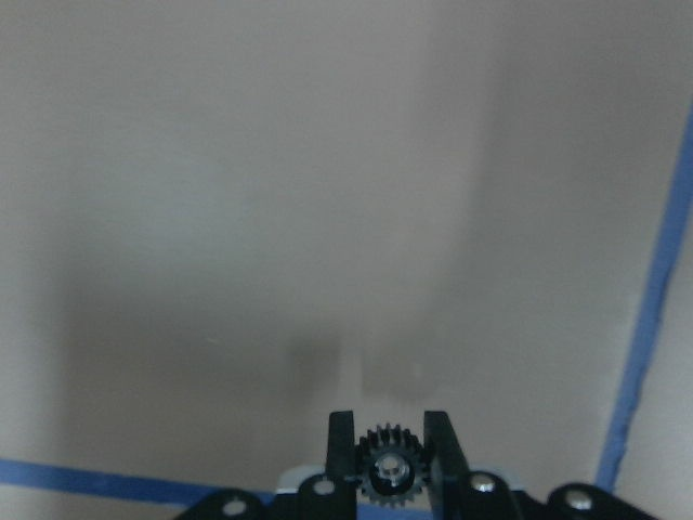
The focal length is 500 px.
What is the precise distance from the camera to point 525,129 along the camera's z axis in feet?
0.58

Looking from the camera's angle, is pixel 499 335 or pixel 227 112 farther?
pixel 499 335

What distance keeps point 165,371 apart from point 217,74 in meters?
0.11

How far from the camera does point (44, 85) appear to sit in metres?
0.16

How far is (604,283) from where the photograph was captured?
0.19 metres

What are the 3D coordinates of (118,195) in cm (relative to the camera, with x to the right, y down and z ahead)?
(-7.8, -2.3, 17.0)

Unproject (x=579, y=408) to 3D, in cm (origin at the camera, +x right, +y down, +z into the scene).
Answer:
(9.1, 5.8, 19.8)

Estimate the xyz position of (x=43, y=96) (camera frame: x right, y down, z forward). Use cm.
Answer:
(-10.0, -5.4, 16.3)

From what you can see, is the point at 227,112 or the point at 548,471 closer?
the point at 227,112

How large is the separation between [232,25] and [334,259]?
0.277 ft

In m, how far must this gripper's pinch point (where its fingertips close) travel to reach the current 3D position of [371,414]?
0.03

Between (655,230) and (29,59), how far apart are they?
225 mm

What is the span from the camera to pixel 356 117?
0.563 ft

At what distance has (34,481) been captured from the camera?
7.36 inches

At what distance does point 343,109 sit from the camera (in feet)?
0.56

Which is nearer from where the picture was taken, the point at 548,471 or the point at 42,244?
the point at 42,244

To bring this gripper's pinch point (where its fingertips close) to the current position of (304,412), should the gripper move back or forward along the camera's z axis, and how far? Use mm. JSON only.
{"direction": "forward", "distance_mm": 30}

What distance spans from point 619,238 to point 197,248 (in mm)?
154

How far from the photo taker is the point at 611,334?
193mm

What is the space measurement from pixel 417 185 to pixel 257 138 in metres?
0.06

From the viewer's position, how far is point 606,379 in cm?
19.7

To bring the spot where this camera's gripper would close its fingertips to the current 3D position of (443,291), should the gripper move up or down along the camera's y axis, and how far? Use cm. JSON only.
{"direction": "up", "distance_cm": 4.6}

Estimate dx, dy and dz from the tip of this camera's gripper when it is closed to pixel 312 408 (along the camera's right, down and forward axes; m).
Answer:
(-0.026, -0.002, 0.030)

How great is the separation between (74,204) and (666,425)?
240 mm

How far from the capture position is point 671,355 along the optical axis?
0.646ft
